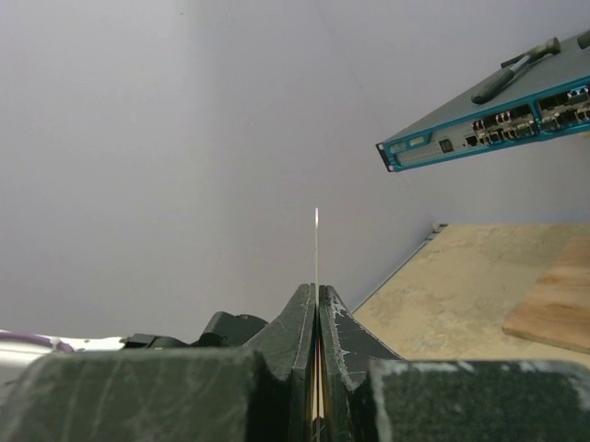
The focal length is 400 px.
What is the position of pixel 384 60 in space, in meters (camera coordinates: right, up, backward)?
(0.190, 0.339, -0.834)

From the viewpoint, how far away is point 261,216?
0.849 metres

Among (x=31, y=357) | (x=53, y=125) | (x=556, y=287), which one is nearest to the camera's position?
(x=31, y=357)

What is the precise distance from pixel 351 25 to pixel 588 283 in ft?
2.217

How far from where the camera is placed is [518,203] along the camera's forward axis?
0.758 meters

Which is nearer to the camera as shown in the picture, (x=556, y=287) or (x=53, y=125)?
(x=556, y=287)

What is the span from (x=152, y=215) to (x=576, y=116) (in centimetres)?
68.2

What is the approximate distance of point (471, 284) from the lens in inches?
27.19

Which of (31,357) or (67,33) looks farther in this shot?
(67,33)

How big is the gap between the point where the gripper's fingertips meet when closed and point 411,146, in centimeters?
36.7

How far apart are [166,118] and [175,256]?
266 mm

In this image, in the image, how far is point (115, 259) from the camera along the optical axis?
742mm

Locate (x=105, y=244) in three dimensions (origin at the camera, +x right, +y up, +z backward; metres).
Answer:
(-0.337, -0.042, -0.737)

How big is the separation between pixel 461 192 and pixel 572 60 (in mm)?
535

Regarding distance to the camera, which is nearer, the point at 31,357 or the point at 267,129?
the point at 31,357

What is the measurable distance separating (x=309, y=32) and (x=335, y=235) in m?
0.463

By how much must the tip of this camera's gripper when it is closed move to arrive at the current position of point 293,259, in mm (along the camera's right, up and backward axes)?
(-10, -55, -726)

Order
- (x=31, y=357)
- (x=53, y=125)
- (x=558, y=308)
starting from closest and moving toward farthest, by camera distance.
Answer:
1. (x=31, y=357)
2. (x=558, y=308)
3. (x=53, y=125)

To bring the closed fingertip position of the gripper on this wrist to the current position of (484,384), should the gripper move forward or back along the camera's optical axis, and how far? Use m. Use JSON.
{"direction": "back", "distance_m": 0.117}

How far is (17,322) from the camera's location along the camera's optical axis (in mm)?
684

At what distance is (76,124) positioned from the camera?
730 mm

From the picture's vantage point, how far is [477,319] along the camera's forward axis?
60.3 cm

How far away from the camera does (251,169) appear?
0.845 m

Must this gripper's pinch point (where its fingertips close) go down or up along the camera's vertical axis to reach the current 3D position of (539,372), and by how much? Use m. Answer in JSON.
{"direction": "up", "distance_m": 0.016}

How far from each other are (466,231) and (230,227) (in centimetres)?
51.6

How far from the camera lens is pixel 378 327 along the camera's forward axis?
74.4 centimetres

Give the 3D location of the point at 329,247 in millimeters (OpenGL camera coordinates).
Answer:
(80, -60, -909)
